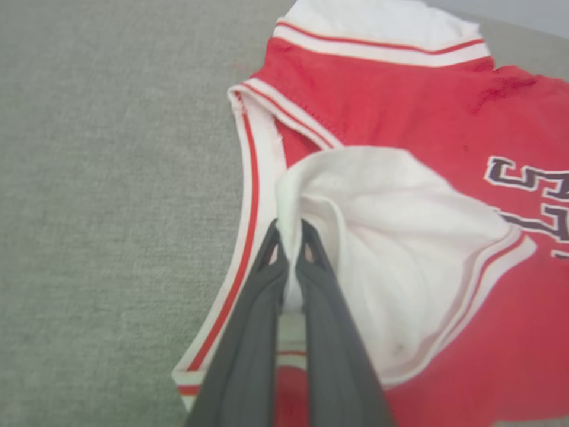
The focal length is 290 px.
> What's the z-distance of the spot at (179, 386) from the camera? Round it. Reply in plain English.
I'd estimate 5 inches.
> How much extra distance from the camera does the spot at (501, 35) have compared with the spot at (364, 47)? Round it. Reply in plain English.
Roughly 3 inches.
> Say the depth of the spot at (105, 159). Round it. Reply in plain English.
The camera is 6 inches from the spot at (105, 159).
> how far is it the spot at (105, 159) to the spot at (364, 47)
Round it. Reply in plain English.
Best guess: 7 inches.
> What is the depth separation between the spot at (464, 172) and the spot at (370, 50), the farther of the two? Round it. Reply in plain English.
I'd say 1 inch.
